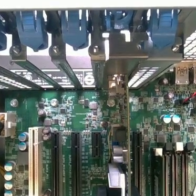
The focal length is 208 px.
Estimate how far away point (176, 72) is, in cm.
20.0
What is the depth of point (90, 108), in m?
0.21
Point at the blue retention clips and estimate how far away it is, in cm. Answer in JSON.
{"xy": [75, 27], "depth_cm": 9.2}
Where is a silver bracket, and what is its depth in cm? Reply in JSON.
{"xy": [128, 46], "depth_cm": 10.5}
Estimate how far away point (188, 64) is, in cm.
19.4
